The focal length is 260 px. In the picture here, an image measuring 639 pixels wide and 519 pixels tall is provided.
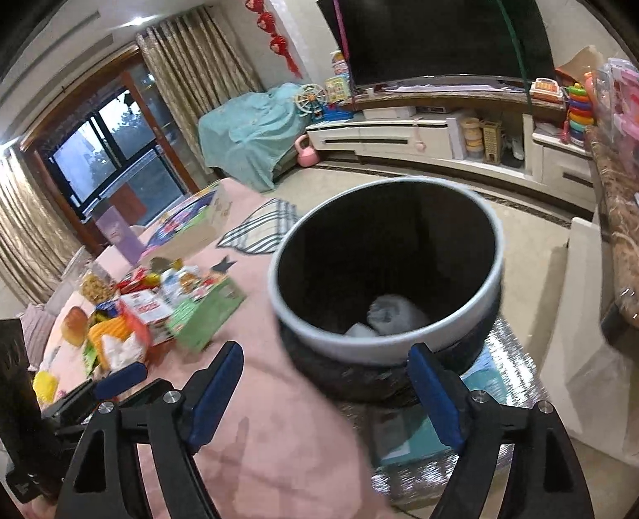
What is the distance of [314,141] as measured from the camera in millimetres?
1745

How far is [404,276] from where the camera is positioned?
313 millimetres

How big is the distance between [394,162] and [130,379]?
4.848 ft

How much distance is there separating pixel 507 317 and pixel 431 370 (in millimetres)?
657

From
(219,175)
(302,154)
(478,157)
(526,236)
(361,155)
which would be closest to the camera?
(526,236)

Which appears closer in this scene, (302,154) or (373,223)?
(373,223)

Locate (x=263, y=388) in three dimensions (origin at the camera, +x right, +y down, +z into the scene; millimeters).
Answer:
(-42, 94, 168)

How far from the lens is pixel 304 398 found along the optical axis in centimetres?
15.6

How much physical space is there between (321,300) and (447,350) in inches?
6.44

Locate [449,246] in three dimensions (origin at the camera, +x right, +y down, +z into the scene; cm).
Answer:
(13.8, -1.6, 24.7)

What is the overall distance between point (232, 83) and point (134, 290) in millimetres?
2694

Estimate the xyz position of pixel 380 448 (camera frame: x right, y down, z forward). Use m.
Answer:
(0.073, 0.227, 0.240)

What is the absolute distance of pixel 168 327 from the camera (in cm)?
22.1

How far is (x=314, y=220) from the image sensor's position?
0.899ft

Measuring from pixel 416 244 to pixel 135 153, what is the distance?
4.093 metres

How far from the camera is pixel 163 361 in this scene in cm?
23.6

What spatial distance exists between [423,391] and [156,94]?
119.49 inches

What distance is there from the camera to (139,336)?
0.732 ft

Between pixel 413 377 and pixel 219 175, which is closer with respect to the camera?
pixel 413 377

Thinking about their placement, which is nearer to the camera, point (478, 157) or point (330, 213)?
point (330, 213)

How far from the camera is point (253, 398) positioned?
164mm

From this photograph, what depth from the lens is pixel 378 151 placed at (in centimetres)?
135.2

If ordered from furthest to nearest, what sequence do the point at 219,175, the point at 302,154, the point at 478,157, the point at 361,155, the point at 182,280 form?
the point at 219,175 > the point at 302,154 > the point at 361,155 > the point at 478,157 > the point at 182,280
